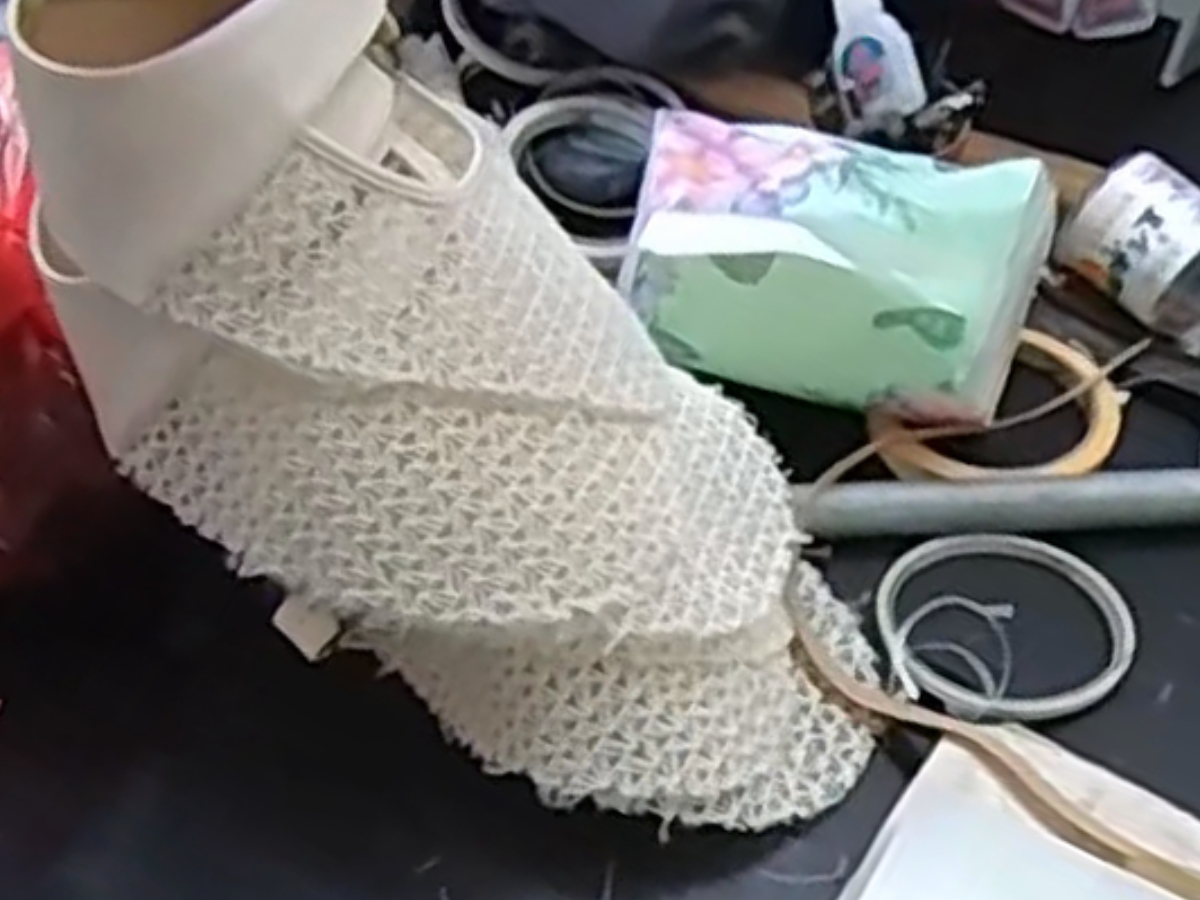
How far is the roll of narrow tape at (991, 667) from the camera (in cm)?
51.5
